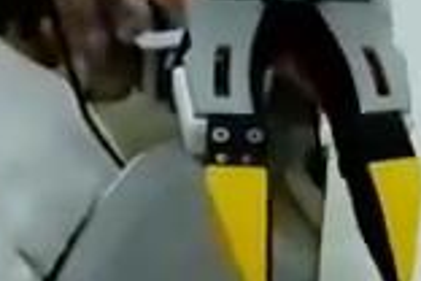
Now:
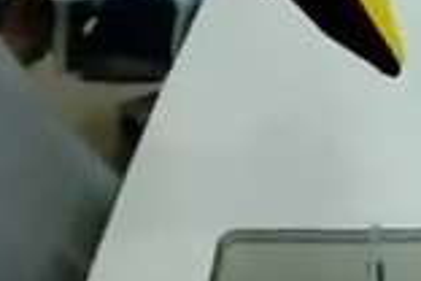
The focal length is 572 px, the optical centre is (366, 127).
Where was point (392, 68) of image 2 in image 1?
moved
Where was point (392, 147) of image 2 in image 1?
out of view
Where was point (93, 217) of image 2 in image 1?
out of view
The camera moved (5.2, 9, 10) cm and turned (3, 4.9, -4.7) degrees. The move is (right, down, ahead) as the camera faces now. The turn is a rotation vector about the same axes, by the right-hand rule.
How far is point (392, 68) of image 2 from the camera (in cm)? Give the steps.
In image 1: it moved, so can't triangulate
Depth by eye ≈ 19.9 cm
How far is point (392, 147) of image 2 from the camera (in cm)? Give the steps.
In image 1: out of view, so can't triangulate
Depth by eye ≈ 30.4 cm
